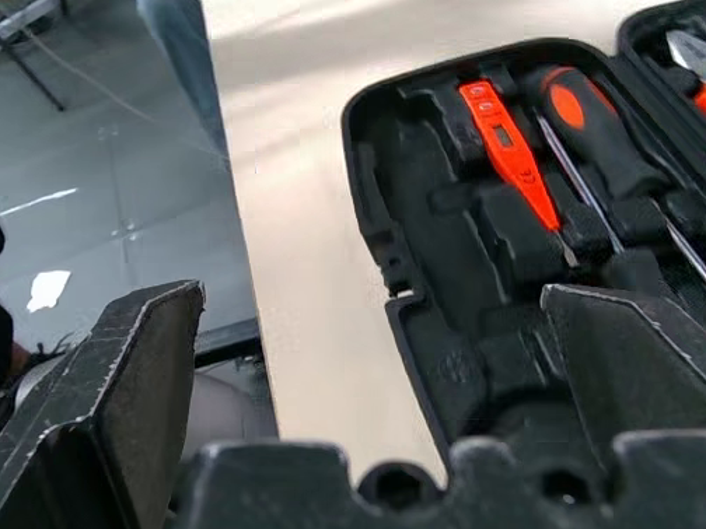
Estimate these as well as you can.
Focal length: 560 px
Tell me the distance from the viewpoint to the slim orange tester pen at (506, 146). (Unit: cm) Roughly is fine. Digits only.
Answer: 26
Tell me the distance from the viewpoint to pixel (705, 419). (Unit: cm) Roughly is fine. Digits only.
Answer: 6
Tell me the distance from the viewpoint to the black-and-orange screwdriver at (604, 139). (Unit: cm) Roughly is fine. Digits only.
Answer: 25
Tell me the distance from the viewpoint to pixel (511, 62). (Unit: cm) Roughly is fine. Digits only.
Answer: 30
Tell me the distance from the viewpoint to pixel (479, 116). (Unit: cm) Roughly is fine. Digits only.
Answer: 27
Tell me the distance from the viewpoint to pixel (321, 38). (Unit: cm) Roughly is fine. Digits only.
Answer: 38
